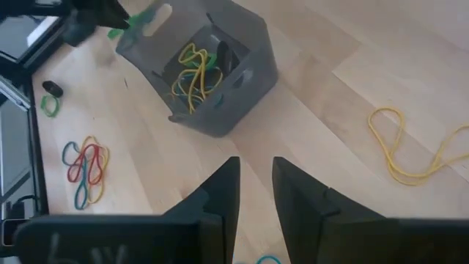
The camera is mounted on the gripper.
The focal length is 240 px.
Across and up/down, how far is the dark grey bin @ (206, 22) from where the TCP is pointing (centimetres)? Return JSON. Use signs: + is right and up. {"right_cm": -5.4, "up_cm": 8.5}
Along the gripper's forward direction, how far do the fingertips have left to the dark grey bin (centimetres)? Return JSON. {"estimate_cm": 31.8}
